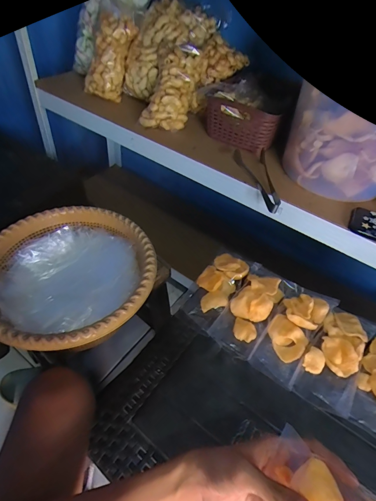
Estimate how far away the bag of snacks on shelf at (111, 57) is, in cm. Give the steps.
Edges: (121, 13), (101, 98)
True span ≈ 21.7 cm
Apparent span = √((121 − 101)² + (98 − 13)²) = 87 px
Focal length ≈ 300 px
Depth = focal length × true span / apparent span = 300 × 21.7 / 87 = 74.8 cm
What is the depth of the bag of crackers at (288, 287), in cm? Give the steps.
Edges: (275, 274), (221, 345)
True span ≈ 16.9 cm
Apparent span = √((275 − 221)² + (345 − 274)²) = 89 px
Depth = focal length × true span / apparent span = 300 × 16.9 / 89 = 57.0 cm
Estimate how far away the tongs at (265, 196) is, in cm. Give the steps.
Edges: (235, 149), (277, 211)
True span ≈ 14.9 cm
Apparent span = √((277 − 235)² + (211 − 149)²) = 75 px
Depth = focal length × true span / apparent span = 300 × 14.9 / 75 = 59.6 cm
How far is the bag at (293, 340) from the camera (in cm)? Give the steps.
Edges: (315, 292), (269, 377)
True span ≈ 17.2 cm
Apparent span = √((315 − 269)² + (377 − 292)²) = 97 px
Depth = focal length × true span / apparent span = 300 × 17.2 / 97 = 53.2 cm
